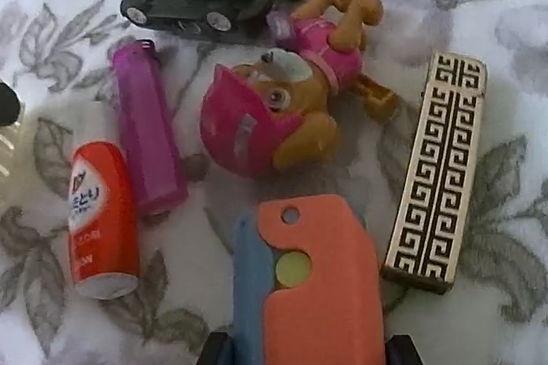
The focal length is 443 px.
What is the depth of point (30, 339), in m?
0.142
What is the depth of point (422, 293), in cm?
13.0
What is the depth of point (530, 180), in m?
0.136
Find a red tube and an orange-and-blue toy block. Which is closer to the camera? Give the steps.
Red tube: at (103, 219), depth ~ 13.2 cm
Orange-and-blue toy block: at (308, 323), depth ~ 10.9 cm
Compare the depths: 10.9 < 13.2
Answer: orange-and-blue toy block
